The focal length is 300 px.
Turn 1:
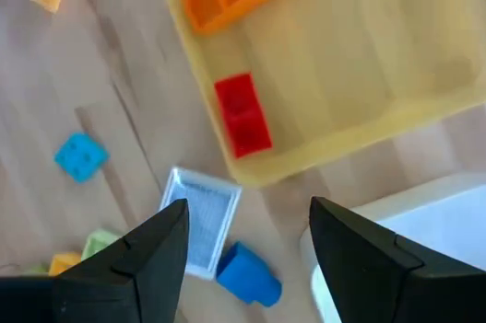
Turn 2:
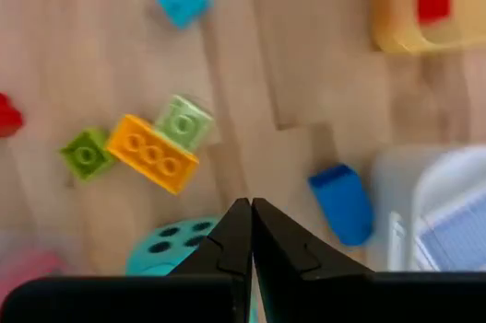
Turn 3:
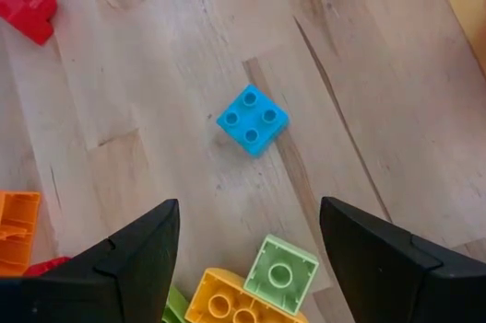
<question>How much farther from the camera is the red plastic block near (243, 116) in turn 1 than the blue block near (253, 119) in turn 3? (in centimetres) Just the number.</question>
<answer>5.8</answer>
